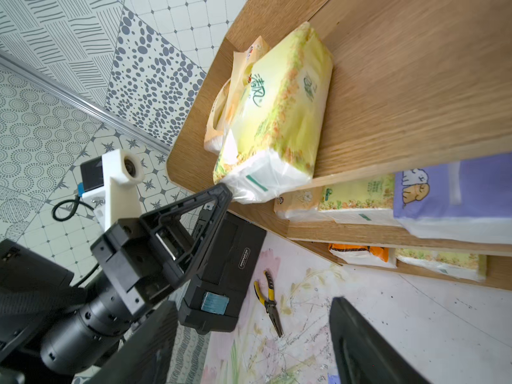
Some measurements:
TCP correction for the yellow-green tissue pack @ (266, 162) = right 0.9 centimeters, up 3.4 centimeters
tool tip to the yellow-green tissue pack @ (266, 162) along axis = 8.3 centimeters
